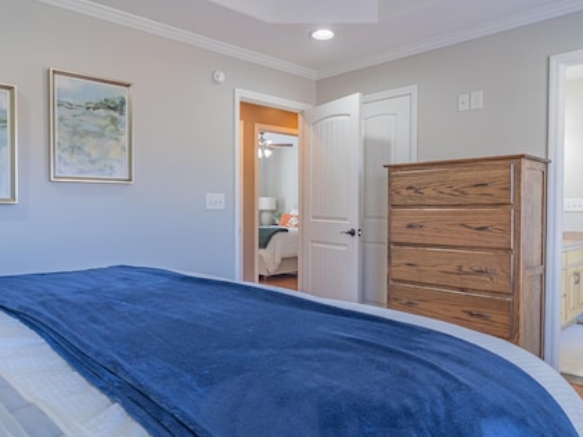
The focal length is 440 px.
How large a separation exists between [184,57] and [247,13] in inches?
24.5

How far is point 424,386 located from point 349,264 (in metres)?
2.92

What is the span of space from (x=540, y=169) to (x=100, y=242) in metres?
2.85

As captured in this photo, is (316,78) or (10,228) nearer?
(10,228)

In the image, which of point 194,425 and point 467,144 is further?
point 467,144

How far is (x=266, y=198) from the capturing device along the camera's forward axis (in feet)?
31.9

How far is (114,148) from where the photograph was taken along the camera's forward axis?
287cm

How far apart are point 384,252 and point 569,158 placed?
7.62 feet

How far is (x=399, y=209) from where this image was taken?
3.07 metres

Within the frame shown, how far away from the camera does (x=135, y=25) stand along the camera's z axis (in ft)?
9.77

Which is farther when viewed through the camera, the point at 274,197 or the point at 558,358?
the point at 274,197

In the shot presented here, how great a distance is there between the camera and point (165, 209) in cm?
318

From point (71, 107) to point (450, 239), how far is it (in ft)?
8.16

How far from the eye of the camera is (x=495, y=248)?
2.62 m

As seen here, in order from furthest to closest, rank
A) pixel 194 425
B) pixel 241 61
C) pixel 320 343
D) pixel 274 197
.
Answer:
pixel 274 197, pixel 241 61, pixel 320 343, pixel 194 425

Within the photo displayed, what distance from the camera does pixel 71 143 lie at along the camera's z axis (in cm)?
269

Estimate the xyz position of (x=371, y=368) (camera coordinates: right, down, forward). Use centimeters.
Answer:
(16, 29, 87)

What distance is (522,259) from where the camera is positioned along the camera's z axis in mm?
2570

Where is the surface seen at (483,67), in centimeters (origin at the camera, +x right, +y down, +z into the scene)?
(138, -109, 323)

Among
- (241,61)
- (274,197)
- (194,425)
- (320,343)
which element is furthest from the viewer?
(274,197)

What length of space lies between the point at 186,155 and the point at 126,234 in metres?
0.75

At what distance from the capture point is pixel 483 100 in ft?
10.6

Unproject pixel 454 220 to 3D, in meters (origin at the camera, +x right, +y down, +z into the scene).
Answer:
(1.01, 0.01, 2.77)
